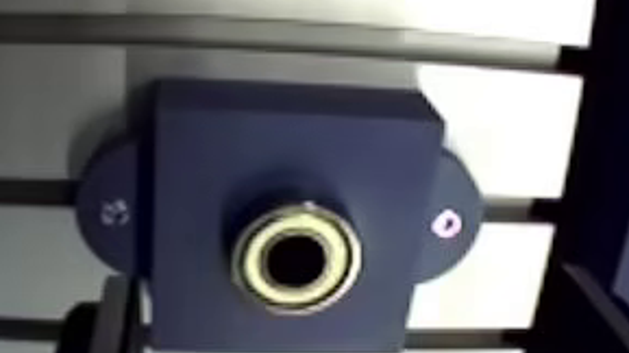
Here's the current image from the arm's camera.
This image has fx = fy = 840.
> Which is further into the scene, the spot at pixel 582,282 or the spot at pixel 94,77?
The spot at pixel 94,77 is the more distant one.
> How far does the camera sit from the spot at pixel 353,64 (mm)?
Roughly 231 mm from the viewpoint.
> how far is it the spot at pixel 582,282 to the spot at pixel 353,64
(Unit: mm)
roughly 97 mm
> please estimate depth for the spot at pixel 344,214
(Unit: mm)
Its depth is about 222 mm.
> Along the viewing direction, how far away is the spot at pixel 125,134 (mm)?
230 mm from the camera.
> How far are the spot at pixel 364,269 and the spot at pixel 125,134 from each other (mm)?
~77 mm
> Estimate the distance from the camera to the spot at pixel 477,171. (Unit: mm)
Roughly 252 mm.
